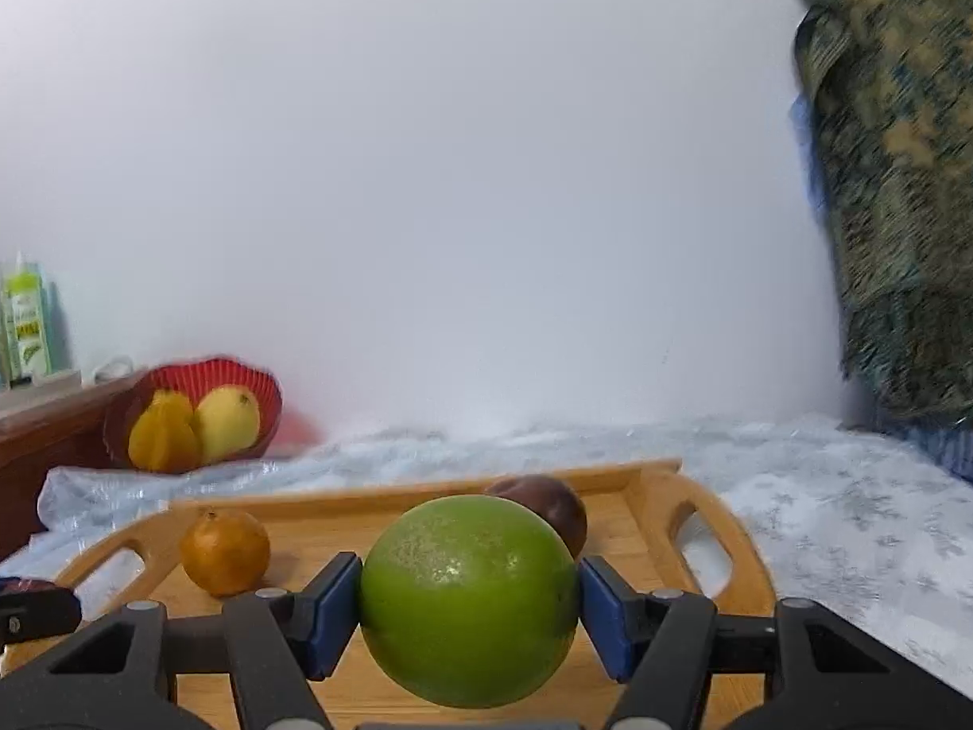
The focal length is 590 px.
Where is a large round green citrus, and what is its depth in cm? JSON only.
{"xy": [468, 600], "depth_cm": 11.5}
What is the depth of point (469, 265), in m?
0.70
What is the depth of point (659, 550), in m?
0.30
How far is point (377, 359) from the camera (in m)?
0.74
